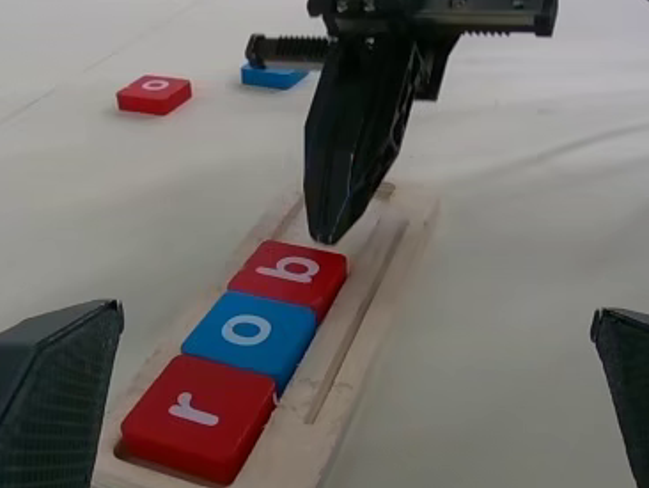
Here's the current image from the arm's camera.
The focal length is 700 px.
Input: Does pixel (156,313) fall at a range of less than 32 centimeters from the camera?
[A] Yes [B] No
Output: A
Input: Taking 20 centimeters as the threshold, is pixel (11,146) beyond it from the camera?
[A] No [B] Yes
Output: B
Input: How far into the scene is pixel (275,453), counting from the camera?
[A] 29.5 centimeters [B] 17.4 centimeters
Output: B
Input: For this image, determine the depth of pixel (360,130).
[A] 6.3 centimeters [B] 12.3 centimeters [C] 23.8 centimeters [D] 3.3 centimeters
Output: C
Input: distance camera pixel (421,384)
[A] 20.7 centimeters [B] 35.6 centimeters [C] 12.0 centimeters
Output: A
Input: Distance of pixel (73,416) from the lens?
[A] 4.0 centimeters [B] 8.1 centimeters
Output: B
